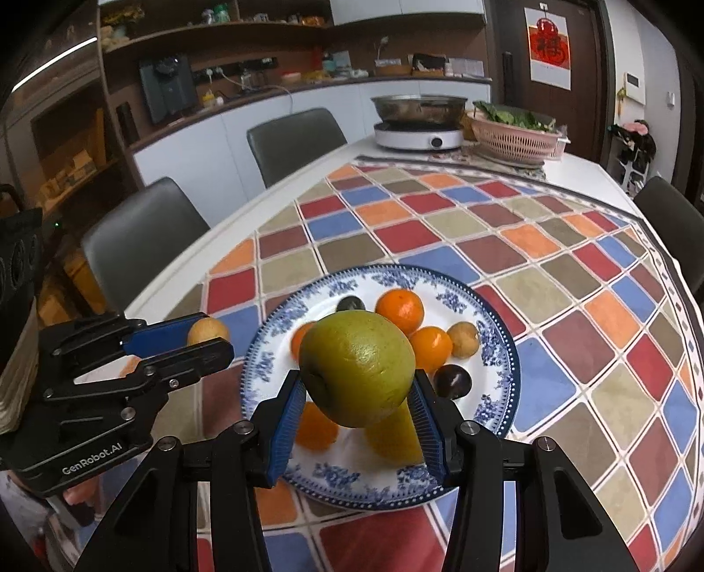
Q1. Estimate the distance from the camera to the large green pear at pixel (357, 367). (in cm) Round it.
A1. 9cm.

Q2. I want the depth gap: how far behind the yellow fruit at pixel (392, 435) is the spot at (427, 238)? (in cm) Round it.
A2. 19cm.

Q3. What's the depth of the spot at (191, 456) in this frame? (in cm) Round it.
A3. 6cm.

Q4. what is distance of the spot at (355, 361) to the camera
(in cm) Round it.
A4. 9cm.

